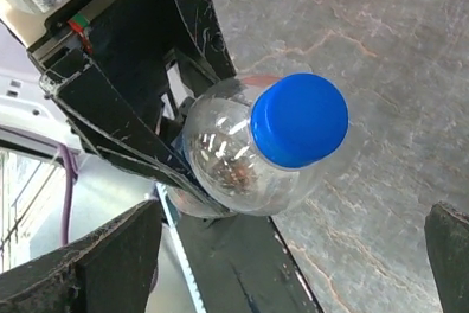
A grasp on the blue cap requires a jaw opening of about 3.2 cm.
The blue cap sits 15.0 cm from the camera.
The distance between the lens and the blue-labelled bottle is 15.3 cm.
